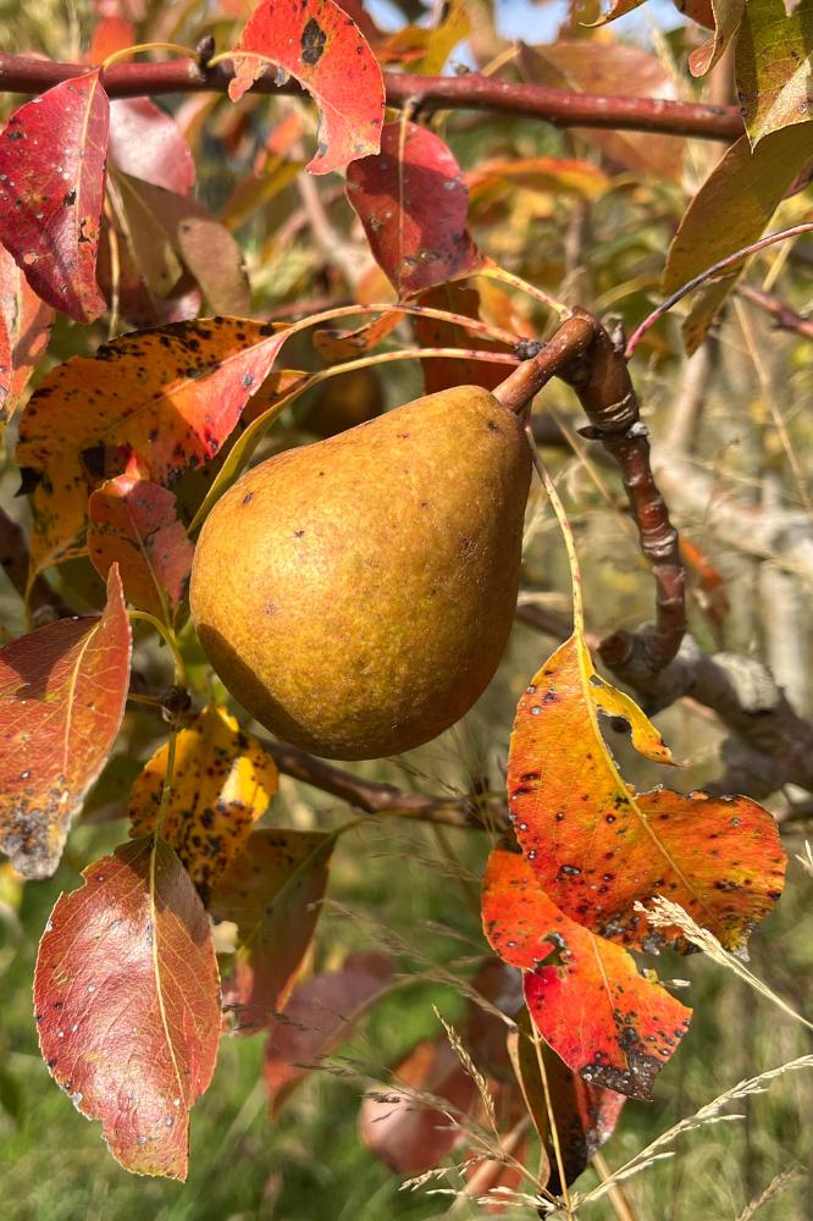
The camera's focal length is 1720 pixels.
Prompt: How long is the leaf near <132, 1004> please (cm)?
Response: 6.8 centimetres

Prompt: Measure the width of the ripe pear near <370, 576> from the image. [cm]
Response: 6.6 centimetres

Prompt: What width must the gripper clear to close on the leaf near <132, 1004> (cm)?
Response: 3.8 centimetres

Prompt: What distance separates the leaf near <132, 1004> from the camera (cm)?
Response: 35.8 centimetres

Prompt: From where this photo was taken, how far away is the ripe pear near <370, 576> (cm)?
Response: 35.2 centimetres

